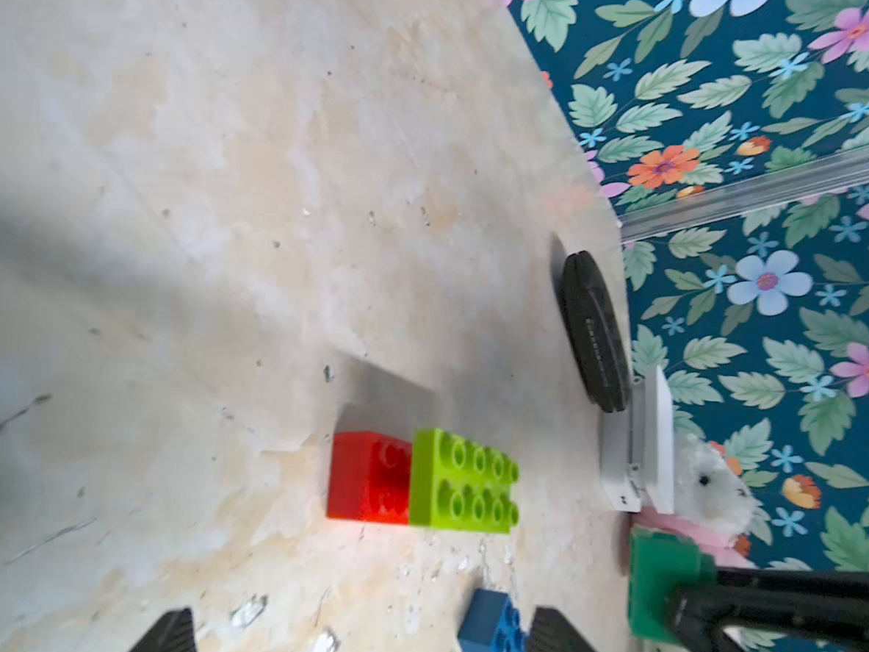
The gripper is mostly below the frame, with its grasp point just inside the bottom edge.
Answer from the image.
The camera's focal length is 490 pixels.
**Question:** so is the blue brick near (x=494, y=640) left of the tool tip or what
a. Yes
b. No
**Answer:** b

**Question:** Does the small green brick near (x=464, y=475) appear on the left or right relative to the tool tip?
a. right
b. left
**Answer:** a

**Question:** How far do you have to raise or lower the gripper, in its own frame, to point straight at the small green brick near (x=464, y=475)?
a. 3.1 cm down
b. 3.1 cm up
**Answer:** a

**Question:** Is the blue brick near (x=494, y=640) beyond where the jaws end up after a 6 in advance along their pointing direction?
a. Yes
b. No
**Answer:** b

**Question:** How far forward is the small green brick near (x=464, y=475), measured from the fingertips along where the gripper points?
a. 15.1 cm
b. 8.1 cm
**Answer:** b

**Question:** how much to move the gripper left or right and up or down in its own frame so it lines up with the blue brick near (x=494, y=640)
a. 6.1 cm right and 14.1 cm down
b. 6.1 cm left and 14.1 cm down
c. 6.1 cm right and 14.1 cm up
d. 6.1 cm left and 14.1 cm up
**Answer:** a

